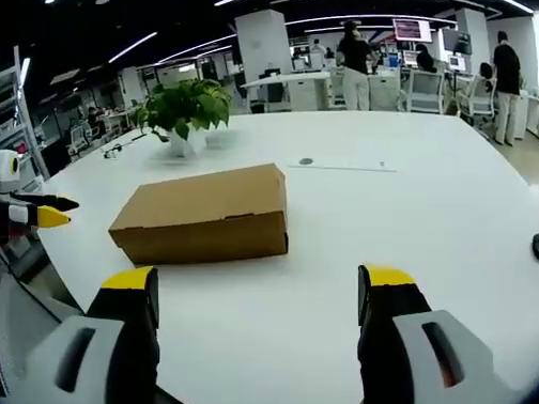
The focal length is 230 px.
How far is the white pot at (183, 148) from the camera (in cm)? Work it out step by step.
True size ≈ 13.4 cm
Edge pixels: (170, 145), (204, 139)
Apparent size = √((204 − 170)² + (145 − 139)²) = 35 px
Distance = focal length × true size / apparent size = 230 × 13.4 / 35 = 88.1 cm
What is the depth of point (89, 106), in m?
4.792
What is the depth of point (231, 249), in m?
0.332
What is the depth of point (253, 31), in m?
4.810
